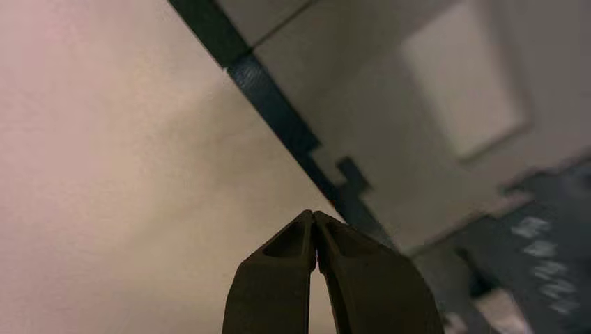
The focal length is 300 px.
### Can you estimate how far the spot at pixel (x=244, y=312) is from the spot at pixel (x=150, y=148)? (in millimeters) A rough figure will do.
146 mm

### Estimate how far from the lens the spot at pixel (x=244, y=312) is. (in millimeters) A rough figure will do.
70 mm

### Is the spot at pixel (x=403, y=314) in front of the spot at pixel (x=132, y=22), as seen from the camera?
Yes

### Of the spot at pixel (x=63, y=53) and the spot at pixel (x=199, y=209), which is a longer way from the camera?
The spot at pixel (x=199, y=209)

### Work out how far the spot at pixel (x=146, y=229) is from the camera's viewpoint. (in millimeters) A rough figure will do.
210 mm

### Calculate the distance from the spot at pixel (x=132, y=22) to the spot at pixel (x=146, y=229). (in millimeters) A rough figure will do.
133 mm

